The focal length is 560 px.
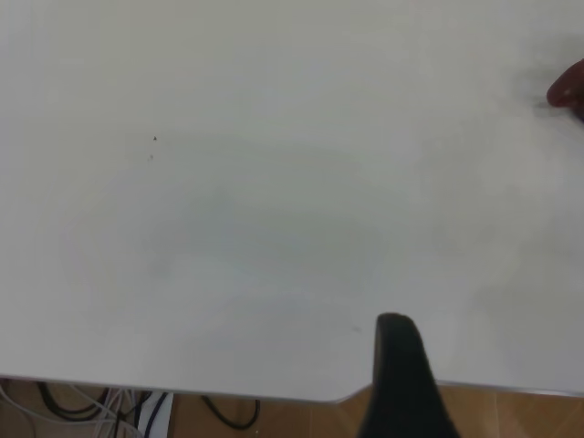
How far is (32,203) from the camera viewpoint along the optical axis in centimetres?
51.0

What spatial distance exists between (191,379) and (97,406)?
0.966 metres

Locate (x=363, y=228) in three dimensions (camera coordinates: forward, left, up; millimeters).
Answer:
(514, -60, -3)

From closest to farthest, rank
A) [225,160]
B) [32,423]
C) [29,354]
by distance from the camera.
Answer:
[29,354] → [225,160] → [32,423]

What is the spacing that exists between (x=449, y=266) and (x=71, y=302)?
0.327 m

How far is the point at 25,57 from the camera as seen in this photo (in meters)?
0.581

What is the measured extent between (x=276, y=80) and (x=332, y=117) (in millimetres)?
73

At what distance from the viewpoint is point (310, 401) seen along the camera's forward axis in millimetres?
449

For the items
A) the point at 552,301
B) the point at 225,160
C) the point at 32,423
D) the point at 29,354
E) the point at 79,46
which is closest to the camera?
the point at 29,354

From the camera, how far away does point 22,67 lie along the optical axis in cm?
57.5

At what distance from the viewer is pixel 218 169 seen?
21.03 inches

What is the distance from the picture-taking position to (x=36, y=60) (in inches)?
22.82

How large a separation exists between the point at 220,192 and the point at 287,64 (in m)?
0.169

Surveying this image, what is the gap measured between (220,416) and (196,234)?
35.82 inches

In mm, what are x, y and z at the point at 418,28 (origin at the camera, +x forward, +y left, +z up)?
(623, -133, 219)

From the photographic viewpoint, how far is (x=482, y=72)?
23.63 inches

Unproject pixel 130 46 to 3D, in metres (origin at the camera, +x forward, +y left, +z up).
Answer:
(0.593, 0.176, 0.188)

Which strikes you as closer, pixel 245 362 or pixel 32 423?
pixel 245 362

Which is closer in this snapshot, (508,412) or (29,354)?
(29,354)

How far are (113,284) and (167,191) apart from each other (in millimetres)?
99

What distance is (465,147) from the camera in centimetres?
55.8

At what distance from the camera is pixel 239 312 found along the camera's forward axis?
1.557 ft

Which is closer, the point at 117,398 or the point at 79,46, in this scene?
the point at 79,46
